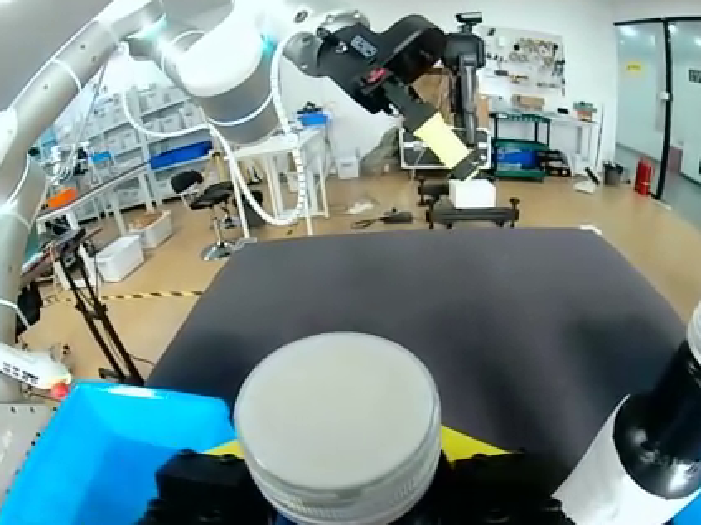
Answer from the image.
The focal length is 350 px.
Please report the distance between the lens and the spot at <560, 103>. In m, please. around 3.541 metres
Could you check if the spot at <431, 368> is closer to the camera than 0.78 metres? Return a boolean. true
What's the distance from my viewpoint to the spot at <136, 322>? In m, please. around 1.804 metres
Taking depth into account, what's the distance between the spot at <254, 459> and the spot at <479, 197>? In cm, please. around 249.0 centimetres
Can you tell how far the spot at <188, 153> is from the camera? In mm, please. around 3753 millimetres
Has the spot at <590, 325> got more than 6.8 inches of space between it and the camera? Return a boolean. true
